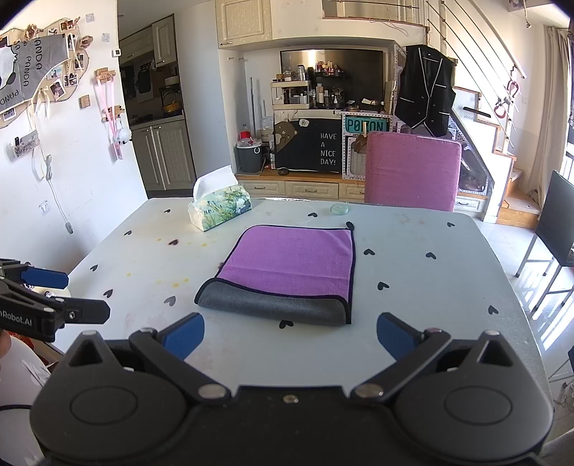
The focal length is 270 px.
Q1. What depth does the camera see the spot at pixel x=510, y=250 at?
A1. Approximately 1.73 metres.

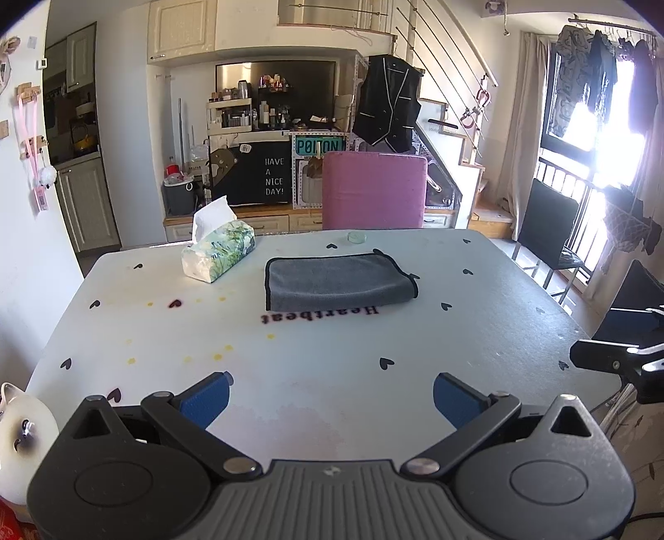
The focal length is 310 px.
Q2. What depth does the camera see the spot at pixel x=185, y=178 at?
A2. Approximately 2.04 metres.

